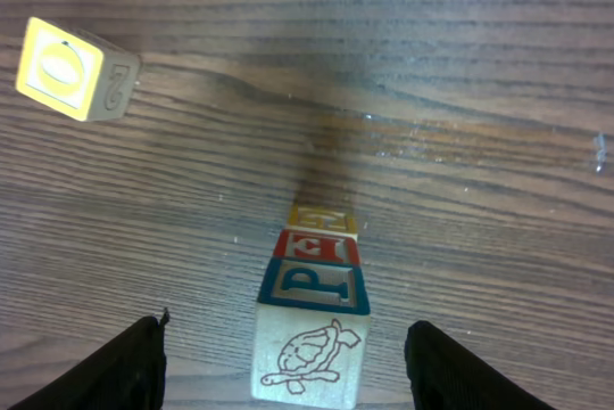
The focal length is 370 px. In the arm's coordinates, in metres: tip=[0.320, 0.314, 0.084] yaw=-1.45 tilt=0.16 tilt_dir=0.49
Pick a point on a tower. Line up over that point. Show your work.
Tower: pixel (313, 308)
Spot straight below the gripper: (293, 338)
Error right in the image: about 0.005 m
Error up in the image: about 0.009 m
Image right, in the arm's axes = (cos(yaw), sin(yaw)) = (cos(-1.45), sin(-1.45)) = (0.121, -0.993)
Image up, in the arm's axes = (-sin(yaw), cos(yaw)) = (0.993, 0.121)
Move = error right * image right + error up * image up = 0.005 * (0.121, -0.993) + 0.009 * (0.993, 0.121) = (0.010, -0.004) m
Target = tip + move = (0.320, 0.314) + (0.010, -0.004) = (0.330, 0.310) m
Distance to move = sqrt(0.010^2 + (-0.004)^2) = 0.011 m
Lined up already (within 0.02 m)? 0.011 < 0.02, so yes
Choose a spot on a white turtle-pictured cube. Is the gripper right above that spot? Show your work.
White turtle-pictured cube: pixel (313, 363)
Spot straight below the gripper: (293, 338)
Error right in the image: about 0.005 m
Error up in the image: about -0.007 m
Image right, in the arm's axes = (cos(yaw), sin(yaw)) = (cos(-1.45), sin(-1.45)) = (0.121, -0.993)
Image up, in the arm's axes = (-sin(yaw), cos(yaw)) = (0.993, 0.121)
Move = error right * image right + error up * image up = 0.005 * (0.121, -0.993) + (-0.007) * (0.993, 0.121) = (-0.006, -0.006) m
Target = tip + move = (0.320, 0.314) + (-0.006, -0.006) = (0.314, 0.308) m
Distance to move = sqrt((-0.006)^2 + (-0.006)^2) = 0.008 m
Lined up (within 0.02 m)? 0.008 < 0.02, so yes
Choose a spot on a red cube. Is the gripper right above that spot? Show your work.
Red cube: pixel (318, 246)
Spot straight below the gripper: (293, 338)
Error right in the image: about 0.006 m
Error up in the image: about 0.008 m
Image right, in the arm's axes = (cos(yaw), sin(yaw)) = (cos(-1.45), sin(-1.45)) = (0.121, -0.993)
Image up, in the arm's axes = (-sin(yaw), cos(yaw)) = (0.993, 0.121)
Move = error right * image right + error up * image up = 0.006 * (0.121, -0.993) + 0.008 * (0.993, 0.121) = (0.009, -0.005) m
Target = tip + move = (0.320, 0.314) + (0.009, -0.005) = (0.329, 0.309) m
Distance to move = sqrt(0.009^2 + (-0.005)^2) = 0.010 m
Lined up (within 0.02 m)? 0.010 < 0.02, so yes
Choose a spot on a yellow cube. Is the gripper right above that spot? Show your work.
Yellow cube: pixel (322, 214)
Spot straight below the gripper: (293, 338)
Error right in the image: about 0.008 m
Error up in the image: about 0.008 m
Image right, in the arm's axes = (cos(yaw), sin(yaw)) = (cos(-1.45), sin(-1.45)) = (0.121, -0.993)
Image up, in the arm's axes = (-sin(yaw), cos(yaw)) = (0.993, 0.121)
Move = error right * image right + error up * image up = 0.008 * (0.121, -0.993) + 0.008 * (0.993, 0.121) = (0.009, -0.007) m
Target = tip + move = (0.320, 0.314) + (0.009, -0.007) = (0.329, 0.307) m
Distance to move = sqrt(0.009^2 + (-0.007)^2) = 0.011 m
Lined up (within 0.02 m)? 0.011 < 0.02, so yes
